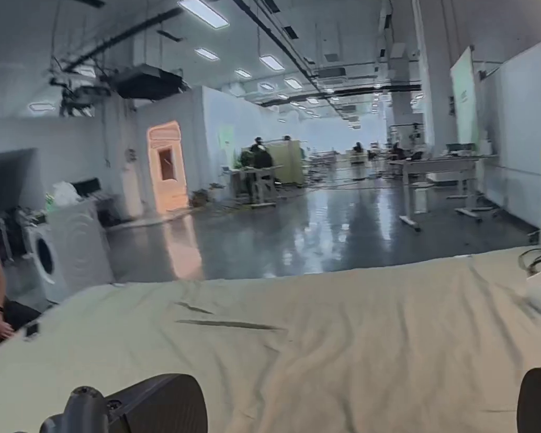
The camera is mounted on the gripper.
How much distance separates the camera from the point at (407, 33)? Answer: 5745 millimeters
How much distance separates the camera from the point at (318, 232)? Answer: 3521 millimeters
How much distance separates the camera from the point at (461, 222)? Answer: 2835 millimeters
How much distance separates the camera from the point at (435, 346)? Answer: 476 millimeters
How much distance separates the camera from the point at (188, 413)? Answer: 84 millimeters
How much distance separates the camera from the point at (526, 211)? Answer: 2228 millimeters
